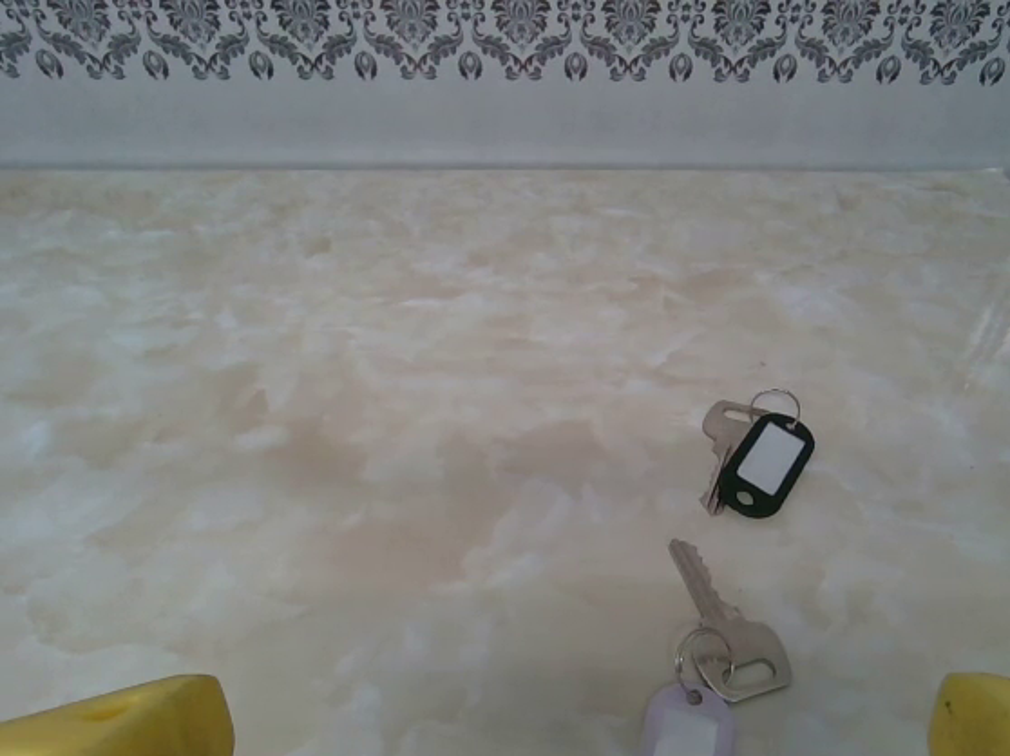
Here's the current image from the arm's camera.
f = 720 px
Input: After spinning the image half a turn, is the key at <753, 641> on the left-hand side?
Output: yes
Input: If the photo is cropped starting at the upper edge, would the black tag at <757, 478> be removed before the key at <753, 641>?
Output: yes
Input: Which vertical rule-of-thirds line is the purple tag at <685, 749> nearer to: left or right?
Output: right
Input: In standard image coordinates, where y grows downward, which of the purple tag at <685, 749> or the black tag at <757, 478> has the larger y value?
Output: the purple tag
